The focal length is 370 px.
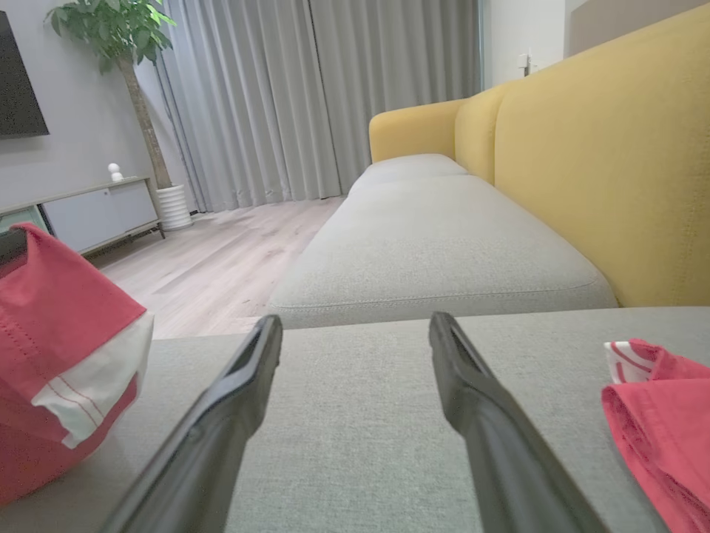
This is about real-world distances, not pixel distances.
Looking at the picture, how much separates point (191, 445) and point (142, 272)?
2.367 meters

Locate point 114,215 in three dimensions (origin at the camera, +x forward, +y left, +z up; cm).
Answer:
(244.0, 162.0, 34.6)

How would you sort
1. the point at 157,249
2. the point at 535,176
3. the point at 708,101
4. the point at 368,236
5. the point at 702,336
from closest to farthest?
the point at 702,336
the point at 708,101
the point at 368,236
the point at 535,176
the point at 157,249

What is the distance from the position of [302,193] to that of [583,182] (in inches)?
127.96

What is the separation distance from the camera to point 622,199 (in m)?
0.543

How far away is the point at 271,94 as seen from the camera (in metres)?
3.461

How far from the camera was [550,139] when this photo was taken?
840 mm

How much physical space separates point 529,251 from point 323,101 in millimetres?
3226

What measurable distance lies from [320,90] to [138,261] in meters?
2.158

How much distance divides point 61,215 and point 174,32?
224.9cm

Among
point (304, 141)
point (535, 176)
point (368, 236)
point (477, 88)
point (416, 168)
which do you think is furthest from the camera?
point (304, 141)

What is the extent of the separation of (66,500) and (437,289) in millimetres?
465

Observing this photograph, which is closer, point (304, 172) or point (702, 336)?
point (702, 336)

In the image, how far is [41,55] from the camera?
2398 millimetres

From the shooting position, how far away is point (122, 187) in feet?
8.319

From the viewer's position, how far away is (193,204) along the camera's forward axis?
3.910m

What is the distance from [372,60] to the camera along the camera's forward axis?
3265 millimetres

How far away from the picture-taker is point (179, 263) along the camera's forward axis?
7.146 ft

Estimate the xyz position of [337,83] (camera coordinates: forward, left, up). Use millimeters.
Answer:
(3357, 157, 1619)

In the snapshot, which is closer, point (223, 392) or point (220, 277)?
point (223, 392)

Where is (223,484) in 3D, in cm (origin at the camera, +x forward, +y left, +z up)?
(7.0, 2.7, -4.4)

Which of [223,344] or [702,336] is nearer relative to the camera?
[702,336]

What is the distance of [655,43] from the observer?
19.64 inches
